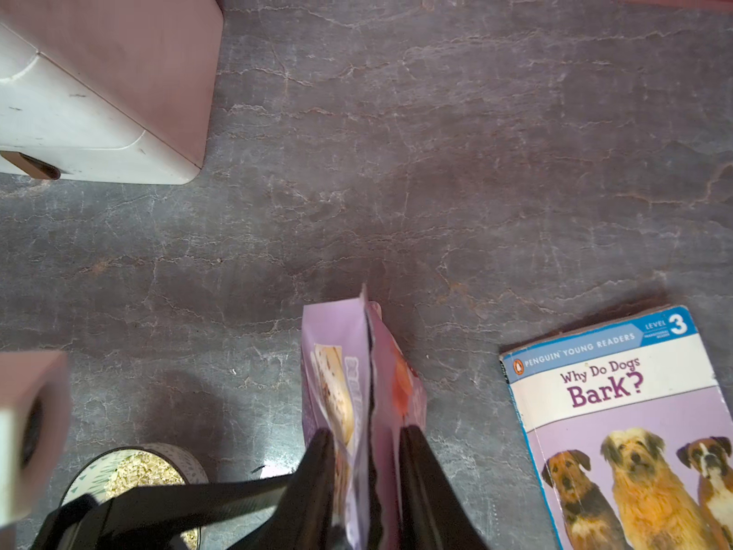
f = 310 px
What's the camera's distance to the spot at pixel (276, 233)? Round it. 0.31 m
Distance from camera to the spot at pixel (244, 166) minus distance to the spot at pixel (596, 421): what is it? Round it. 0.05 m
please estimate depth for the spot at pixel (165, 360)
Round it. 0.30 m
Tell which is farther away: the spot at pixel (670, 358) or the spot at pixel (254, 139). the spot at pixel (254, 139)
Under 0.6 m from the camera, the spot at pixel (54, 239)? (Y/N) Y
